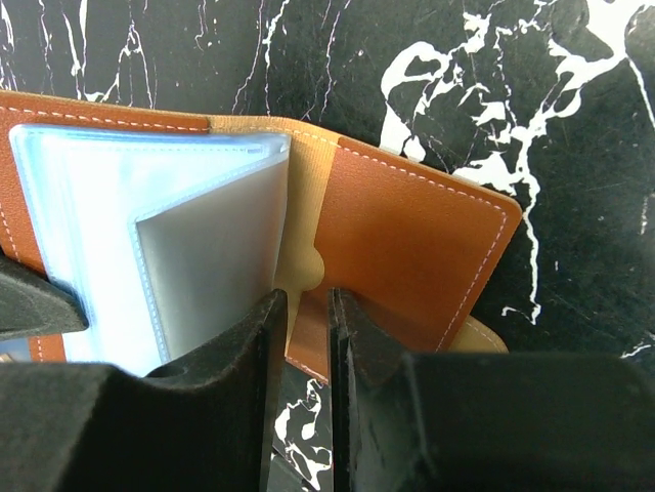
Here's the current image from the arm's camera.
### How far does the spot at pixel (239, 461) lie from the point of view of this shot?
approx. 6.9 centimetres

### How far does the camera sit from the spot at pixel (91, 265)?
approx. 11.8 centimetres

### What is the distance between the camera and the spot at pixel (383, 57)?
approx. 12.5 centimetres

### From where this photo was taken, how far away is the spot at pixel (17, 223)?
approx. 11.5 centimetres

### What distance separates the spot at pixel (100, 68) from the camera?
approx. 21.8 centimetres

